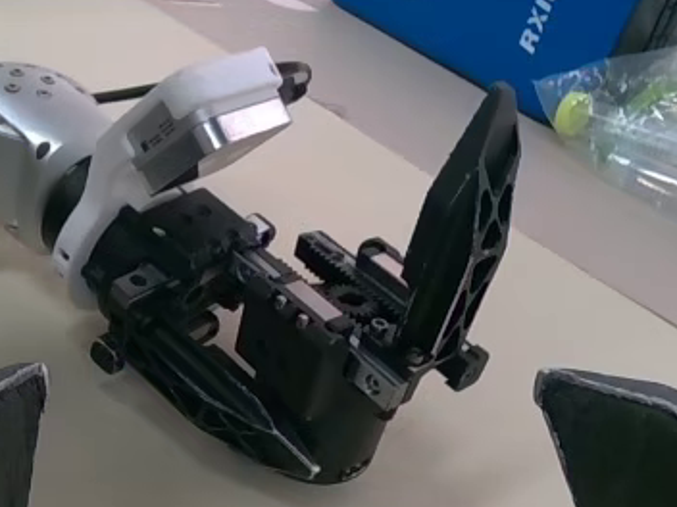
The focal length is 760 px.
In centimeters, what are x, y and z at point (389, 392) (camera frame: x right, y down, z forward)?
(1.5, 4.1, 22.1)

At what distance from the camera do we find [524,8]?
0.69 metres

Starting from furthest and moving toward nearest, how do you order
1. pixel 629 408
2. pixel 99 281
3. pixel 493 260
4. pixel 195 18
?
1. pixel 195 18
2. pixel 99 281
3. pixel 493 260
4. pixel 629 408

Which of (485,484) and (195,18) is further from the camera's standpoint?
(195,18)

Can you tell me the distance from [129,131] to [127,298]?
0.177 ft

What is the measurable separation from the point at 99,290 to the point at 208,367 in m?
0.05

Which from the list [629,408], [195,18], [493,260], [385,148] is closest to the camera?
[629,408]

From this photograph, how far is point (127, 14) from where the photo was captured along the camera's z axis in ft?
2.15

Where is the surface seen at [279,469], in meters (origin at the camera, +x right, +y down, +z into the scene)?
(-0.020, 0.073, 0.249)

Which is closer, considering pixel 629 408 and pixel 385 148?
pixel 629 408

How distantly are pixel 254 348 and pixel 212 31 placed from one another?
0.49m

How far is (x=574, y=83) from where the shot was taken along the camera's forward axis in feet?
2.13

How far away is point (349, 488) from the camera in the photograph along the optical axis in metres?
0.26

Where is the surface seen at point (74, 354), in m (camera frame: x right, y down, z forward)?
(-0.101, 0.038, 0.277)

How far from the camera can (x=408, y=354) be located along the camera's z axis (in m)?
0.22

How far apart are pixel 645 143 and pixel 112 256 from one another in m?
0.48

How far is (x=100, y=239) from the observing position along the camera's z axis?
255 mm

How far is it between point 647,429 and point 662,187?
0.55 meters

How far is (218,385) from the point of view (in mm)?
243

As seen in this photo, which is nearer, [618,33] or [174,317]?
[174,317]

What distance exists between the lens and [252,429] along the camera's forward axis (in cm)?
24.0

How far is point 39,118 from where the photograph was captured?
10.71 inches

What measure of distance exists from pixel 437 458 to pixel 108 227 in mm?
149
